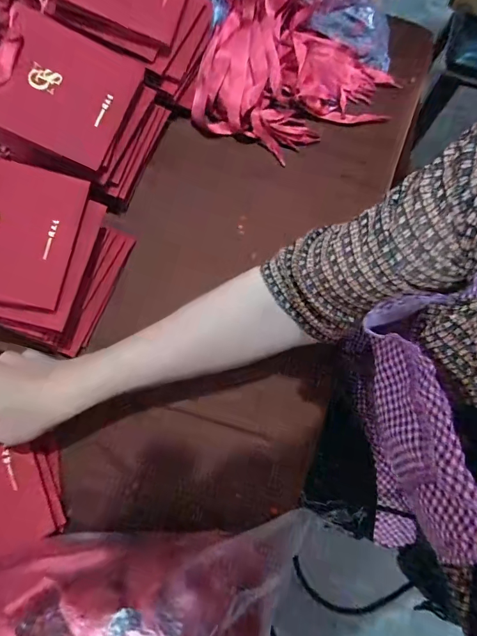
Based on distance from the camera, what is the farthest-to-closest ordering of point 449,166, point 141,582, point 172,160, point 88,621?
point 172,160
point 141,582
point 88,621
point 449,166

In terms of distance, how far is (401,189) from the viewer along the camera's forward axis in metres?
0.245

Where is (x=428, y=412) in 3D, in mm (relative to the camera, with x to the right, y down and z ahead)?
(126, 59, 262)

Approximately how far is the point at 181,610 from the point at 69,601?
71mm

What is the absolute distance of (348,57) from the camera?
1.585 ft

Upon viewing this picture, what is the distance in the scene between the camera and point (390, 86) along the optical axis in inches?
19.43

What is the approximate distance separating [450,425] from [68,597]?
0.867ft

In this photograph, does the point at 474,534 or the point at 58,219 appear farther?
the point at 58,219

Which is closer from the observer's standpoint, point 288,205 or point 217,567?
point 217,567

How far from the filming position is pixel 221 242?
571 millimetres

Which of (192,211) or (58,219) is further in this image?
(192,211)

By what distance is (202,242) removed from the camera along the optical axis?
0.571 metres

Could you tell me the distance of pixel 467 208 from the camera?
20.0cm

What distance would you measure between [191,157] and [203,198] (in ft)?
0.200

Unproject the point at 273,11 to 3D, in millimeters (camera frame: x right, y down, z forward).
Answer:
(45, -394, 436)

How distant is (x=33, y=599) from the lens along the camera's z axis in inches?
10.11

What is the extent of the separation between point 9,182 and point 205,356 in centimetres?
26.2

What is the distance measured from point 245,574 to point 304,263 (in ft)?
0.778

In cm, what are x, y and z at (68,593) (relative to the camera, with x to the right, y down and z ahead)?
(-11.1, 17.4, 26.2)

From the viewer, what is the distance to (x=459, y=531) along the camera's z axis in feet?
0.767

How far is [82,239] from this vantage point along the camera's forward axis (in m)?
0.378

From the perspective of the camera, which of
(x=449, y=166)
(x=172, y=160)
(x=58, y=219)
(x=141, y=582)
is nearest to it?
(x=449, y=166)

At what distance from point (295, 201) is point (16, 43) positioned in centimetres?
37.4
